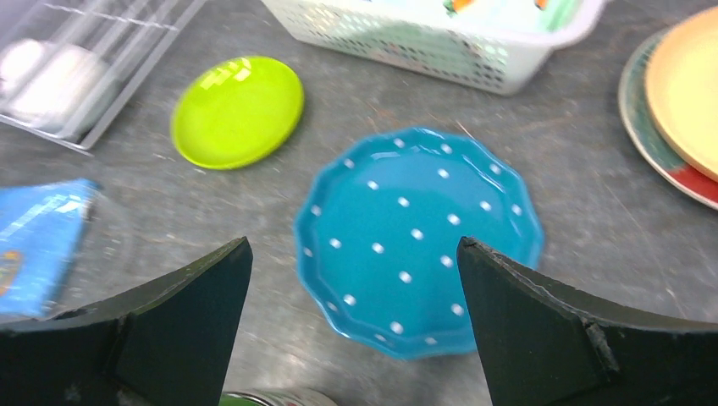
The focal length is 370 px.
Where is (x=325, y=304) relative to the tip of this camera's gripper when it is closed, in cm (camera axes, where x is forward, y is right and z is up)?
(13.4, -2.3, -6.1)

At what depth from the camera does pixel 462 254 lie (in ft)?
0.472

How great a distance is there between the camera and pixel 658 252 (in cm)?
27.7

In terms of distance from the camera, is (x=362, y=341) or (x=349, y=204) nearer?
(x=362, y=341)

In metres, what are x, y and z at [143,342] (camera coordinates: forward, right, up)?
(0.075, -0.044, -0.029)

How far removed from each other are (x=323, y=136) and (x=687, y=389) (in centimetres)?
35.5

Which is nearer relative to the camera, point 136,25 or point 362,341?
point 362,341

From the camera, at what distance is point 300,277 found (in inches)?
11.59

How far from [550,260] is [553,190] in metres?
0.063

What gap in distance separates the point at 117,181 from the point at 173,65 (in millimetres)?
174

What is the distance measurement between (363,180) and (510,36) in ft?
0.535

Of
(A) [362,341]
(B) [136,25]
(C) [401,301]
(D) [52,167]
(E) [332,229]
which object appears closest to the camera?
(A) [362,341]

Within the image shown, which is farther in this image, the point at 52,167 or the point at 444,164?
the point at 52,167

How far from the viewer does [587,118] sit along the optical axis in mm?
337

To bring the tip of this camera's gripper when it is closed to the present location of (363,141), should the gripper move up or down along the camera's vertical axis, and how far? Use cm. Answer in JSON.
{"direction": "up", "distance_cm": 7.5}

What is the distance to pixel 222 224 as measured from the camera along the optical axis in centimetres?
35.8

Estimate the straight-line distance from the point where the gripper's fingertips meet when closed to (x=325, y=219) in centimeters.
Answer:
18.0

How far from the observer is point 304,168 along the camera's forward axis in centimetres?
36.9

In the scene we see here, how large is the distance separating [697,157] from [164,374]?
0.359m

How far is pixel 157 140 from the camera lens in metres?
0.423

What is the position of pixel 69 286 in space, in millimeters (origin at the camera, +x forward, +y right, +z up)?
(359, -284, -81)

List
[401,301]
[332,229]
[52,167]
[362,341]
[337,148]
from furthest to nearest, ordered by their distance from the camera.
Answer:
[52,167], [337,148], [332,229], [401,301], [362,341]

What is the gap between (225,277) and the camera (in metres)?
0.120

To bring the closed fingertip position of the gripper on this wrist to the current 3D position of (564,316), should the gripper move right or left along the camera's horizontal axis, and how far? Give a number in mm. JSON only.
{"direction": "right", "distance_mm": 43}

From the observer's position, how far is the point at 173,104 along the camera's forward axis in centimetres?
44.5

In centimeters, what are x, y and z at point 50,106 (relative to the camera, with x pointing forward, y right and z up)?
(38.1, -32.3, 10.2)

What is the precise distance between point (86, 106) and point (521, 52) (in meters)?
0.440
